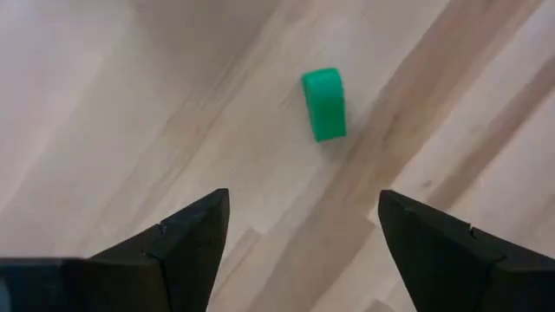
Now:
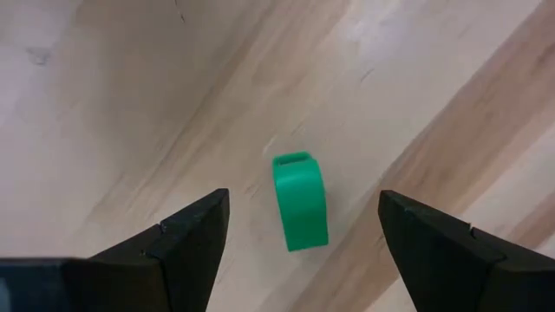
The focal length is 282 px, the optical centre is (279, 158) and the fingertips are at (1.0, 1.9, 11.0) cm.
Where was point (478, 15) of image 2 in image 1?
out of view
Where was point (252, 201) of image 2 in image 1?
[286, 110]
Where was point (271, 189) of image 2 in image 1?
[301, 97]
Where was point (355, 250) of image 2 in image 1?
[366, 150]
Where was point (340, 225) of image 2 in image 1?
[355, 125]
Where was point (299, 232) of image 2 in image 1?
[323, 126]
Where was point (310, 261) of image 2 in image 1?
[330, 162]
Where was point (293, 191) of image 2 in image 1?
[320, 84]
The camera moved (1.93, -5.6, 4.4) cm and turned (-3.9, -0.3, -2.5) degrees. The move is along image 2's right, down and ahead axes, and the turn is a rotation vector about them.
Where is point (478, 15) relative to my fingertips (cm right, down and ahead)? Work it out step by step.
In image 1: out of view, so can't triangulate
Depth by eye ~ 11.2 cm
Right of the camera ~ 8.0 cm
Down from the camera ~ -5.8 cm
Offset = (right, down, depth) - fingertips = (8.0, -5.8, 11.2) - (1.0, 1.9, 11.0) = (7.0, -7.7, 0.2) cm
Between the fingers? no
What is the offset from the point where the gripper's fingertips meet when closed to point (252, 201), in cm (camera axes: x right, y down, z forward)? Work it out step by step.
In image 1: (286, 110)
Lens distortion: small
Without the rotation = (286, 110) rotated by (3.9, 0.3, 2.5) degrees = (290, 90)
Disparity in y = 90 - 201 = -111 px
Pixels from centre = 90 - 158 = -68 px
Depth = (focal length * move down - pixels from centre * move ahead) / disparity = (282 * (-5.6) - (-68) * 4.4) / (-111) = (-1579.2 - (-299.2)) / (-111) = -1280 / (-111) = 11.5 cm
Right of the camera = (x - centre x) * depth / focal length = (252 - 279) * 11.5 / 282 = -1.1 cm
Down from the camera = (y - centre y) * depth / focal length = (201 - 158) * 11.5 / 282 = 1.8 cm
Offset = (right, down, depth) - fingertips = (-1.1, 1.8, 11.5) - (1.0, 1.9, 11.0) = (-2.1, -0.1, 0.5) cm
Between the fingers? maybe
